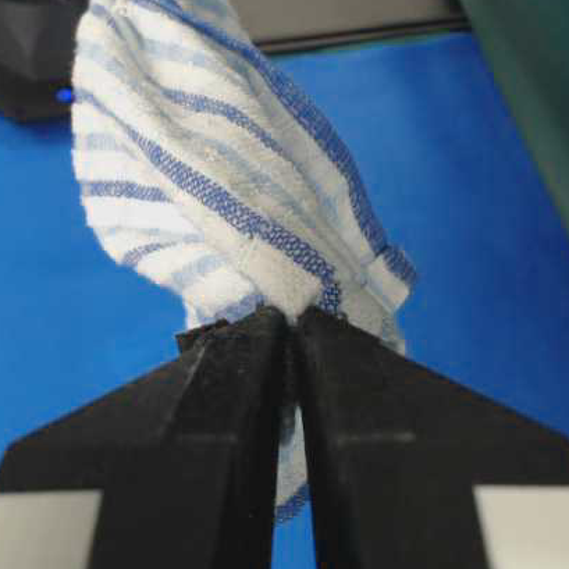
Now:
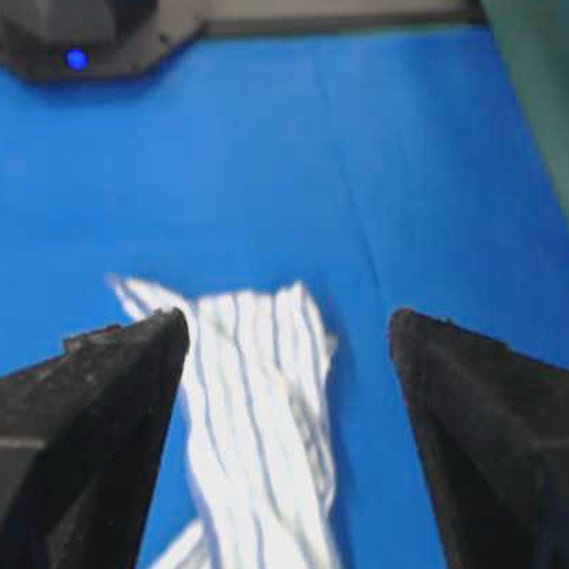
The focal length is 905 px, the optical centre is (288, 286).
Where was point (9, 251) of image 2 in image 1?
[6, 291]
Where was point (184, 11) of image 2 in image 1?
hidden
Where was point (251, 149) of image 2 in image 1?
hidden
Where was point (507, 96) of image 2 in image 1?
[495, 102]
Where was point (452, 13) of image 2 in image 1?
[436, 22]
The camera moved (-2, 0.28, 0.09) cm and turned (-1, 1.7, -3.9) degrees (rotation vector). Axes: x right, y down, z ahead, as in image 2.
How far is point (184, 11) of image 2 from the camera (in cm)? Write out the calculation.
In image 1: hidden, so can't triangulate
Estimated depth: about 69.3 cm
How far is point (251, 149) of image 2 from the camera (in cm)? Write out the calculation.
In image 1: hidden, so can't triangulate
Estimated depth: about 64.6 cm
